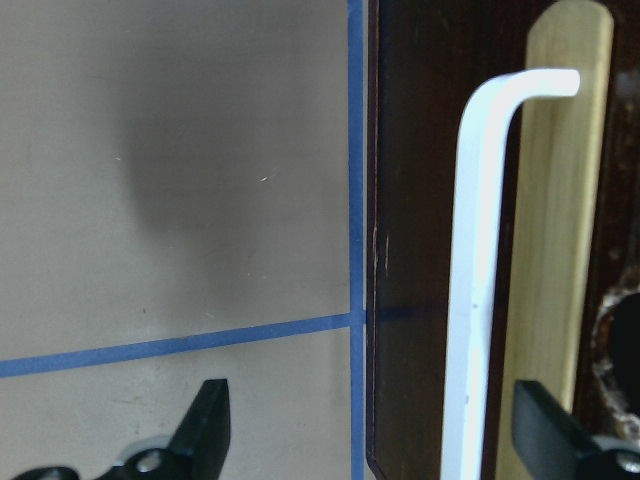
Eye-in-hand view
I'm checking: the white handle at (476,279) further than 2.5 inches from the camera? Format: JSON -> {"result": true}
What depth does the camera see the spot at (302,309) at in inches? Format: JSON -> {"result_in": 12.2}
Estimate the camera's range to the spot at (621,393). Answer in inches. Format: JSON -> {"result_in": 5.3}
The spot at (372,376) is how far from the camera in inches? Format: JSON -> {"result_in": 12.6}
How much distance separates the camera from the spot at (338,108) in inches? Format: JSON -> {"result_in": 11.4}
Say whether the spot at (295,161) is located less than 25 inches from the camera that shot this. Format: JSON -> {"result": true}
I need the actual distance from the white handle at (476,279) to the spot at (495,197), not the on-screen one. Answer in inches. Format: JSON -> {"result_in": 1.0}
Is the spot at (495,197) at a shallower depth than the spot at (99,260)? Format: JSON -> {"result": true}
